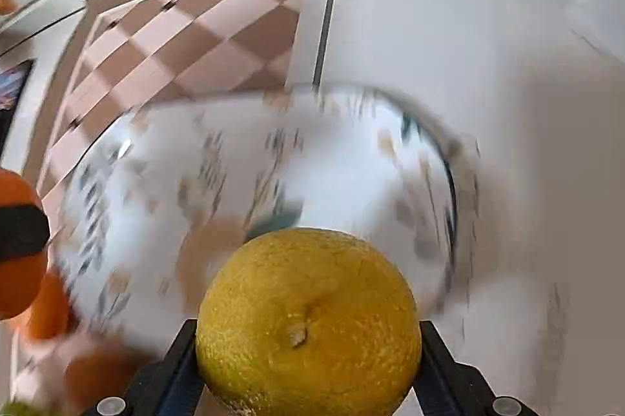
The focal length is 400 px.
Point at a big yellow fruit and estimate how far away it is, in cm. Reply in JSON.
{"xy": [308, 338], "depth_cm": 8.3}
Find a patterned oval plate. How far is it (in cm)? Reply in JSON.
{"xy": [175, 184], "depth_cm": 25.7}
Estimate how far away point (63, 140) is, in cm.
33.6
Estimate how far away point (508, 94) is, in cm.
19.9
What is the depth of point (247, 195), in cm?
23.5
